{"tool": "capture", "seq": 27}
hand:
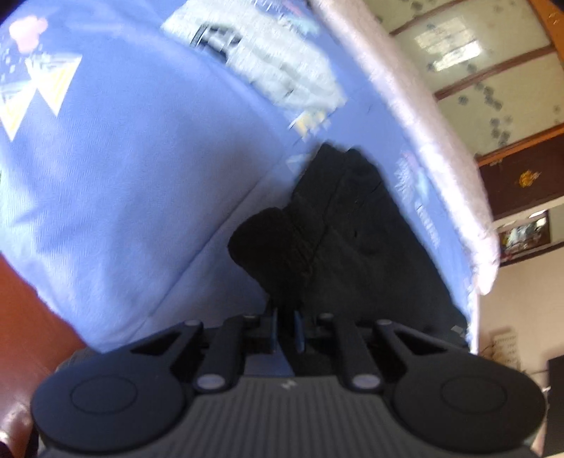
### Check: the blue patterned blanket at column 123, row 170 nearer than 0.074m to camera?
Nope.

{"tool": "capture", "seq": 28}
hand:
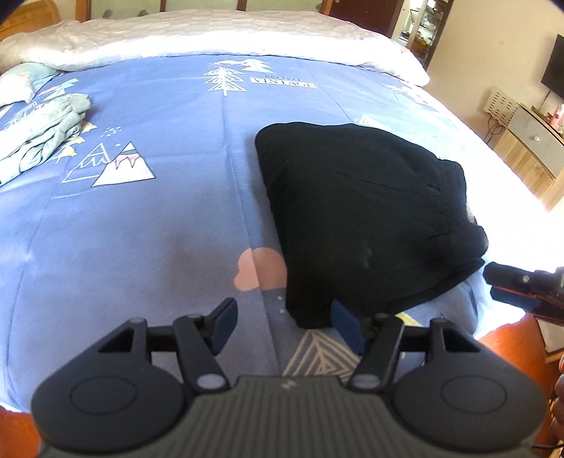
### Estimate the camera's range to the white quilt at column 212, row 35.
Approximately 0.610m.

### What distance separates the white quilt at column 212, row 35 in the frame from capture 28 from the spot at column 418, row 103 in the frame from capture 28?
Approximately 0.697m.

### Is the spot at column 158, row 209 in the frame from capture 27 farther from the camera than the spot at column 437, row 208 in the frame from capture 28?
Nope.

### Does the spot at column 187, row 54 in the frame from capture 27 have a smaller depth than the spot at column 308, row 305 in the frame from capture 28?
Nope.

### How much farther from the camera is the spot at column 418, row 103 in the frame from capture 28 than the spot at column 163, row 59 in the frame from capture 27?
0.483m.

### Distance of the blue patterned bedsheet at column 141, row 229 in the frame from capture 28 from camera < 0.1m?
Nope.

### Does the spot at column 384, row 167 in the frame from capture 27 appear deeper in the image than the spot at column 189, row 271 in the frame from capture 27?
Yep.

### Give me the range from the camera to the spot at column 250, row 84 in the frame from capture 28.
Approximately 0.502m.

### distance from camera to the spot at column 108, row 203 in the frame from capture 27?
Approximately 0.148m.

